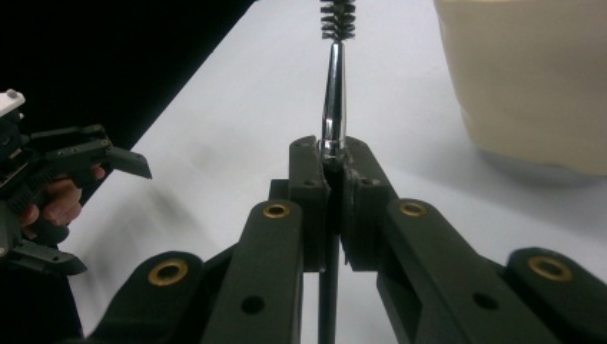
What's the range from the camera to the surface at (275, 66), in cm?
38.5 centimetres
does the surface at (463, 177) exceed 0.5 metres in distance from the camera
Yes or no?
no
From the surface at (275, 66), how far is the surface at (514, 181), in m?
0.294 metres
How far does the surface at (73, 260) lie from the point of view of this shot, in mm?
217 millimetres
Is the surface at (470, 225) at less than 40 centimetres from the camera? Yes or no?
yes
